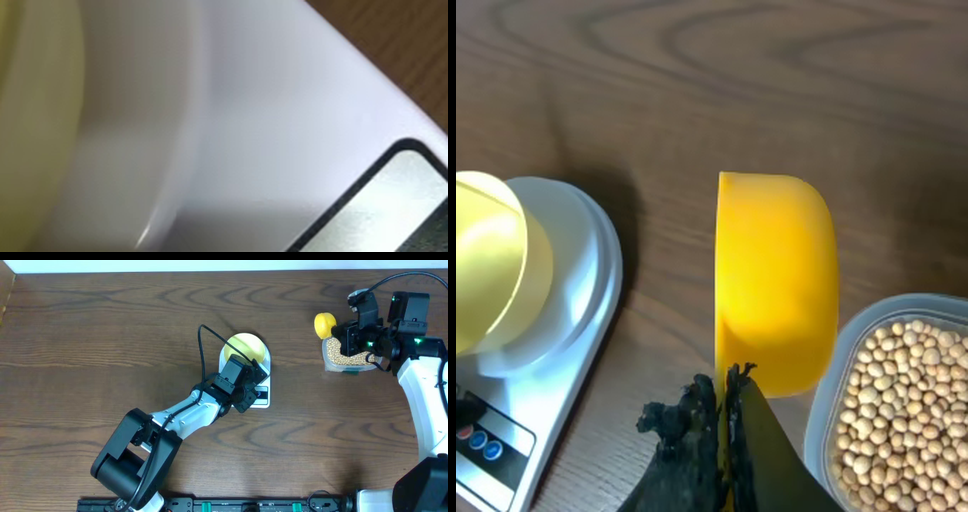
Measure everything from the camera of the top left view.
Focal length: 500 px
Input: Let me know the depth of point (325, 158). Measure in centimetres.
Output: Around 9.9 centimetres
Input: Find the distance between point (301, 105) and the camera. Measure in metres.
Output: Around 0.101 metres
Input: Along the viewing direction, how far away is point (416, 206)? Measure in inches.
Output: Around 3.8 inches
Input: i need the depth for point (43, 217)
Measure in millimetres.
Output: Around 84 millimetres
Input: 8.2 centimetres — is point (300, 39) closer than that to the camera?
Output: No
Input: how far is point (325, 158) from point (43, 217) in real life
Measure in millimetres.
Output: Around 53 millimetres
